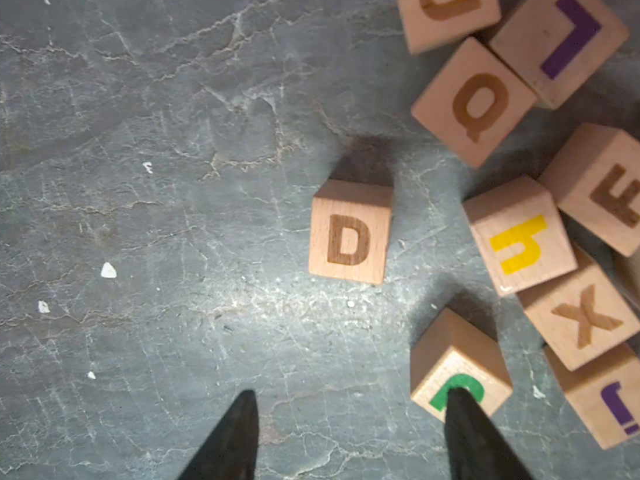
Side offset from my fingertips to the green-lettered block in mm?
right: 41
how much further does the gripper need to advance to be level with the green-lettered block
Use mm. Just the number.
46
